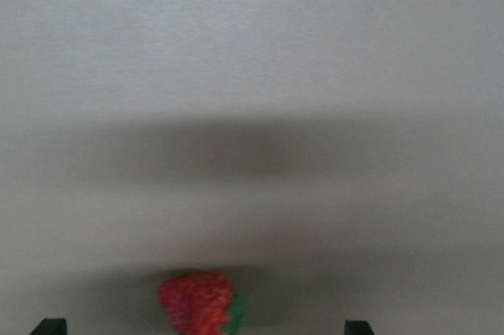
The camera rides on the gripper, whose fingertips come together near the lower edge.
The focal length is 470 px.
> How far must the end effector move forward until its tips are level with the strawberry at (204, 307)? (Unit: centimetres) Leave out the unit.
3.2
> What's the lateral misalignment of the strawberry at (204, 307) relative to the jaws? (Unit: centimetres)
0.3 to the left
